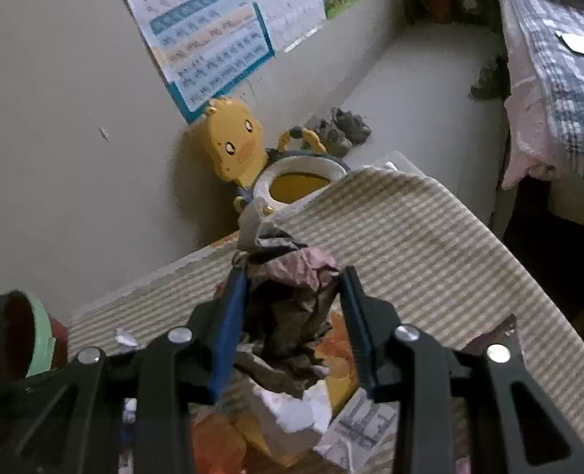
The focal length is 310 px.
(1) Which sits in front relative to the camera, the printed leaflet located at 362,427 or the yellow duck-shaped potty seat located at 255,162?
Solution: the printed leaflet
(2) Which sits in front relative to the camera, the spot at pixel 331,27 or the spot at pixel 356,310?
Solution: the spot at pixel 356,310
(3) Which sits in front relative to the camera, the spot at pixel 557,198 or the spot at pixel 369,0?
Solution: the spot at pixel 557,198
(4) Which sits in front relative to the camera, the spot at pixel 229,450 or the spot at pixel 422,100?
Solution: the spot at pixel 229,450
